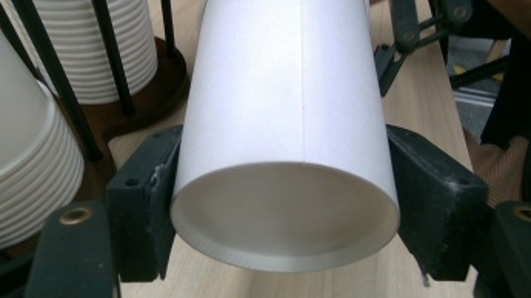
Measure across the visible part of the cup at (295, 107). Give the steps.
True size ≈ 4.7 cm
Edges: (188, 107), (382, 107)
Apparent size = 382 - 188 = 194 px
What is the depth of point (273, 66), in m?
0.074
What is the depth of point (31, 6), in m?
0.123
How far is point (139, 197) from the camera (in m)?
0.066
